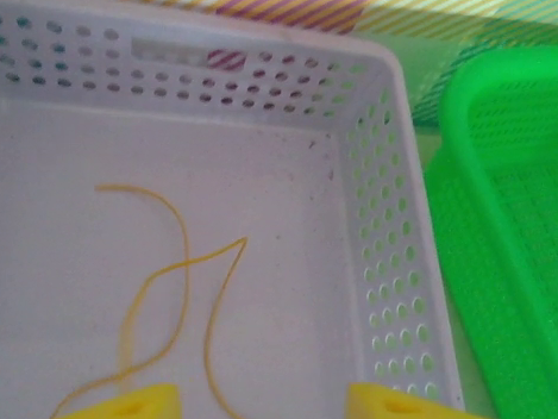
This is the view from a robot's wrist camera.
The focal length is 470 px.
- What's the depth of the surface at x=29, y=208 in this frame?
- approximately 10.7 inches
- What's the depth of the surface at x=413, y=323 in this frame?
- approximately 9.8 inches
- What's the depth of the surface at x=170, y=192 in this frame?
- approximately 11.9 inches
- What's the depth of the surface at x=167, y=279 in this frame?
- approximately 11.0 inches
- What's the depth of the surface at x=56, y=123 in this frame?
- approximately 11.7 inches
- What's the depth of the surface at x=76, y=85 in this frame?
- approximately 11.4 inches
